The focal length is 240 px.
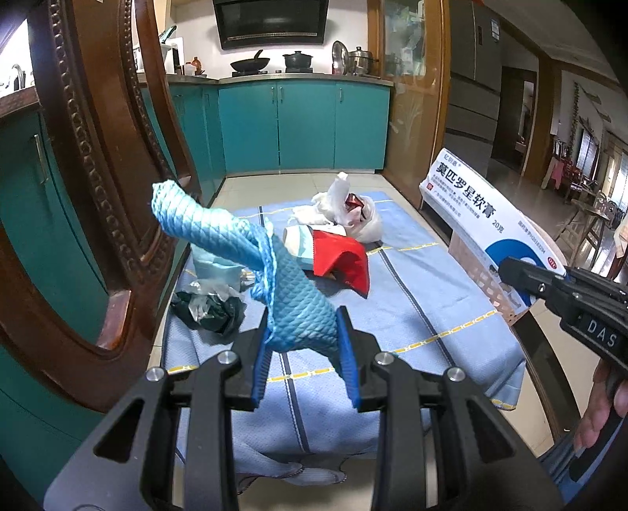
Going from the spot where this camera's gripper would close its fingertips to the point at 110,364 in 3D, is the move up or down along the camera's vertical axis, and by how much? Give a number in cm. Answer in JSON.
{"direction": "down", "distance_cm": 3.9}

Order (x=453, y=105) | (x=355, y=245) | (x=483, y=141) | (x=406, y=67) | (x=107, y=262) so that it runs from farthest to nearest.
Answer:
1. (x=483, y=141)
2. (x=453, y=105)
3. (x=406, y=67)
4. (x=355, y=245)
5. (x=107, y=262)

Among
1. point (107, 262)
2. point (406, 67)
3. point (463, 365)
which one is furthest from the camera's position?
point (406, 67)

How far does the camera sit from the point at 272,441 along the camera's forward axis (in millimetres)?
156

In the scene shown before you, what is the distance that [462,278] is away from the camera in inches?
11.58

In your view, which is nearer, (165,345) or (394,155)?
(165,345)

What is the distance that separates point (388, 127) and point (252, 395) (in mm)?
2000

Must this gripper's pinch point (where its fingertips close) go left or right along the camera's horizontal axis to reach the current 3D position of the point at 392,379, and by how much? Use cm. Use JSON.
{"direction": "right", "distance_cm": 2.8}

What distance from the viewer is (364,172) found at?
1.869m

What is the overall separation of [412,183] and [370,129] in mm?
568

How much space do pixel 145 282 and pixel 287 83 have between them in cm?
170.1

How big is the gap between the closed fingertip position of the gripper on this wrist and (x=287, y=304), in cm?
3.5

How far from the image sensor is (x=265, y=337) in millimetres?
93

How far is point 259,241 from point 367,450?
0.232m

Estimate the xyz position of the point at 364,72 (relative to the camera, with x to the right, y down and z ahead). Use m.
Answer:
(0.495, -1.485, 1.536)

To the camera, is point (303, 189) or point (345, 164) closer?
point (303, 189)

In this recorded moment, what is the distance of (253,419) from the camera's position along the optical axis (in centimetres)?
17.1

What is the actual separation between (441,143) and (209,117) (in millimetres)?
1408

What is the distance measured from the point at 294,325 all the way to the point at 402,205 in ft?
5.069

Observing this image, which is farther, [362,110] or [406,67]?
[362,110]

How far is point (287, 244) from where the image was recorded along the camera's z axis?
0.304 metres

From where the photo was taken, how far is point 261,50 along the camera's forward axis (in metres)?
1.206

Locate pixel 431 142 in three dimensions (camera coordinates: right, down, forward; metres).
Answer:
(0.742, -0.645, 1.156)

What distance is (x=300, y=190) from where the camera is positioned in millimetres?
1599

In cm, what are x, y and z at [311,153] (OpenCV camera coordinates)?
(6.0, -76.0, 173.8)

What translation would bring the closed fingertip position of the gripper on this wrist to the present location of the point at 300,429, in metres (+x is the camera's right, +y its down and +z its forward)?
(-0.002, 0.114, 0.035)

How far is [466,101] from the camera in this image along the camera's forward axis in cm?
129.6
